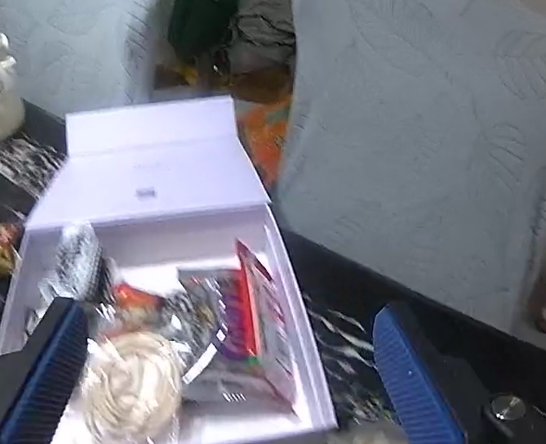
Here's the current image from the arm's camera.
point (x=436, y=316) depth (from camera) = 0.418 m.
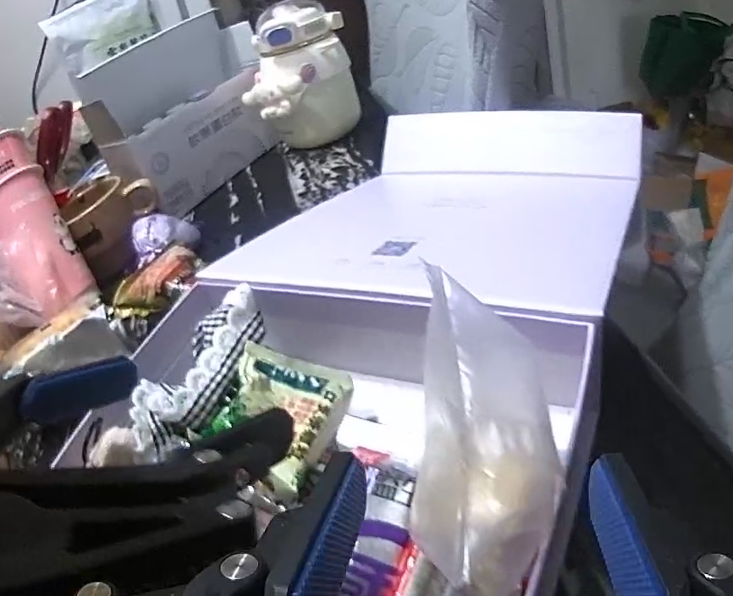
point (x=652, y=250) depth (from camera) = 1.211 m.
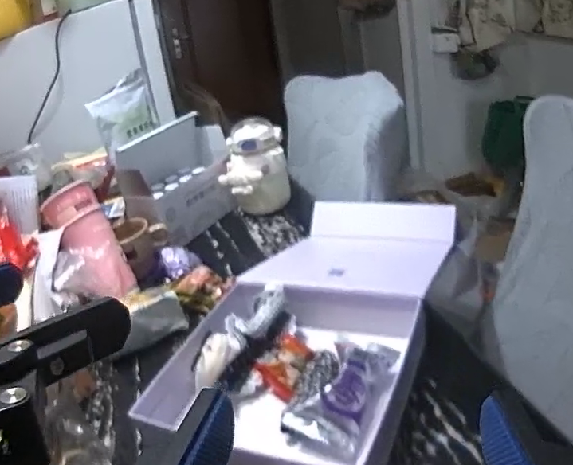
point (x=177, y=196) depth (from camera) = 0.793 m.
